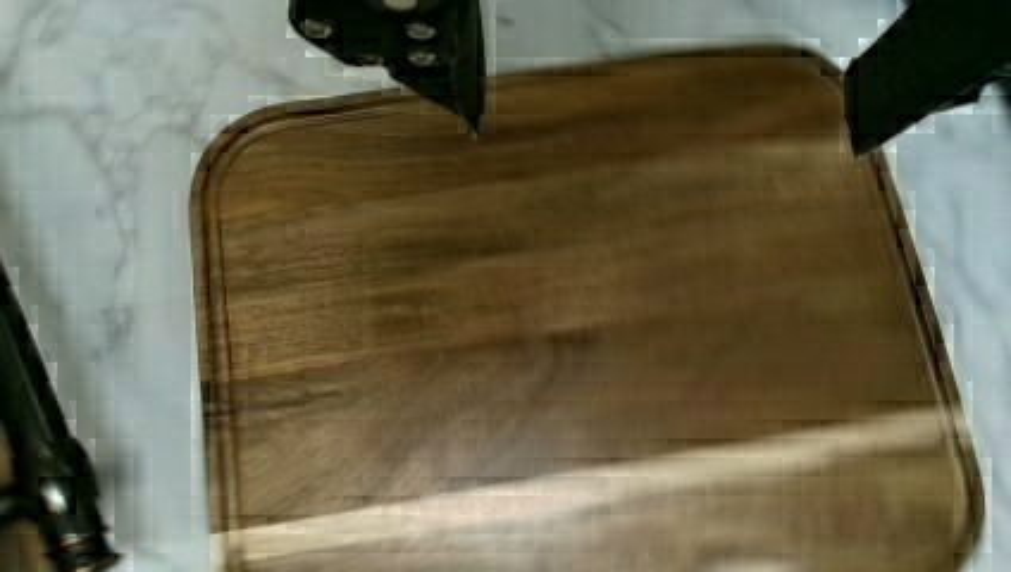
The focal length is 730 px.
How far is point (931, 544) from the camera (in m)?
0.384
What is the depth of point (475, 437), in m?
0.376
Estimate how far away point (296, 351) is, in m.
0.381
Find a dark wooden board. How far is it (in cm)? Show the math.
Location: (573, 332)
Edge pixels: (199, 309), (931, 309)
Span in the image = 931 - 199 = 732 px
Physical span ≈ 40.0 cm
Distance = focal length × physical span / span in the image = 730 × 40.0 / 732 = 39.9 cm
